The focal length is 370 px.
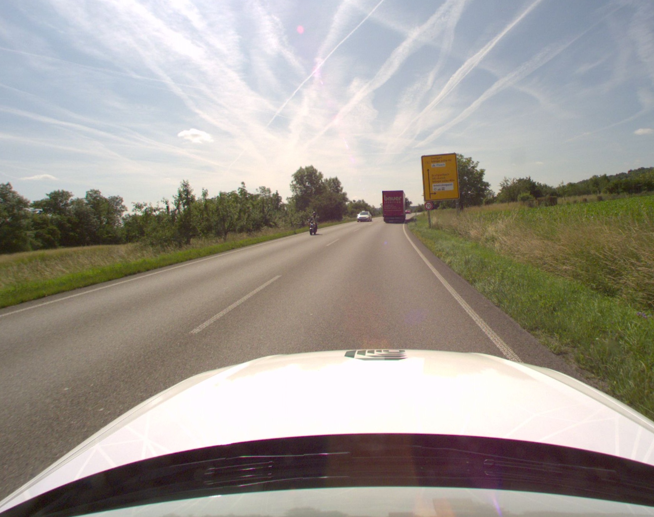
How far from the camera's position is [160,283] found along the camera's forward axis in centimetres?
925

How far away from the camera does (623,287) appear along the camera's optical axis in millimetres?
5496

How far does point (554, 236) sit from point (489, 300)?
11.0 ft

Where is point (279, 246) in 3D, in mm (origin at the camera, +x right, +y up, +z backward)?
(-2161, 597, -17575)

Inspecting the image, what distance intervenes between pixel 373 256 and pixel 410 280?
437 centimetres

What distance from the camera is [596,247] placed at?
6550 mm

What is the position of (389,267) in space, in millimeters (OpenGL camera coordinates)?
(1706, -220, -9922)

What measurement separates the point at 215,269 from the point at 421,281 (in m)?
5.89

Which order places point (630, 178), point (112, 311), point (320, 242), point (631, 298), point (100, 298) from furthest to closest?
1. point (630, 178)
2. point (320, 242)
3. point (100, 298)
4. point (112, 311)
5. point (631, 298)

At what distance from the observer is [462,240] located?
16165 mm

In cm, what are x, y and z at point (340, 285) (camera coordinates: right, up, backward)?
(31, -52, -775)

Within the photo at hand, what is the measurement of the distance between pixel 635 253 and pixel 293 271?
23.8 ft

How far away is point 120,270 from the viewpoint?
10.6m

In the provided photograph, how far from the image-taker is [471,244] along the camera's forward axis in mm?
13526

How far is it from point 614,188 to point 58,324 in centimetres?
7201

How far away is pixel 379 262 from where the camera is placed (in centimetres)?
1093

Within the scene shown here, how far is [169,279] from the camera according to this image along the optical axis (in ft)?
31.3

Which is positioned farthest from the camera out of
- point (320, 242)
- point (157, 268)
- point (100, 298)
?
point (320, 242)

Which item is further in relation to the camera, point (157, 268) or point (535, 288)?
point (157, 268)

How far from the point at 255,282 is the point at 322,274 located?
1672 mm

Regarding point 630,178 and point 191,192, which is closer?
point 191,192

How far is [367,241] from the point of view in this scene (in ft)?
60.5

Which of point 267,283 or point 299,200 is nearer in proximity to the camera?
point 267,283
